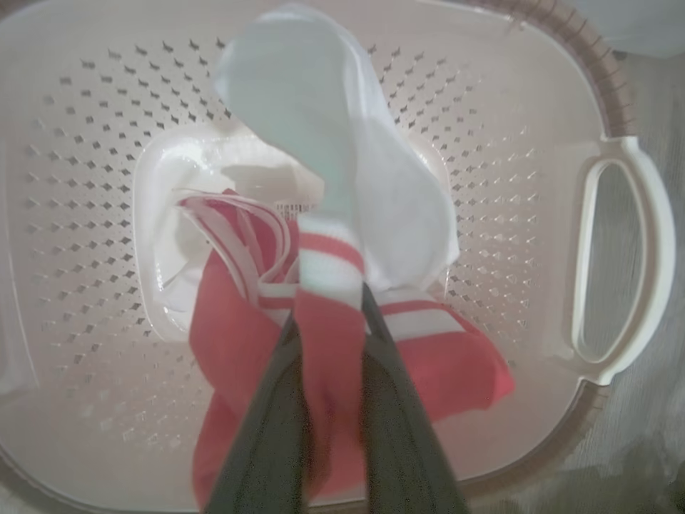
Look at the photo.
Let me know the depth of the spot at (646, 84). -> The camera's distance to the spot at (646, 84) comes out to 37.9 centimetres.
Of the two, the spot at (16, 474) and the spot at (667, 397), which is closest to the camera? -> In this photo, of the spot at (16, 474) and the spot at (667, 397), the one closer to the camera is the spot at (16, 474).
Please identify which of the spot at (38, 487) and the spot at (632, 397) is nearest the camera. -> Of the spot at (38, 487) and the spot at (632, 397), the lower depth value goes to the spot at (38, 487).
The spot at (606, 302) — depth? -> The spot at (606, 302) is at a depth of 39.7 centimetres.
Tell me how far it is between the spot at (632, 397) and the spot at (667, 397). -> In the real scene, the spot at (632, 397) and the spot at (667, 397) are separated by 6.6 centimetres, point to point.
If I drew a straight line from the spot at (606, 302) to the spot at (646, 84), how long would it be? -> A straight line from the spot at (606, 302) to the spot at (646, 84) would be 24.8 centimetres long.
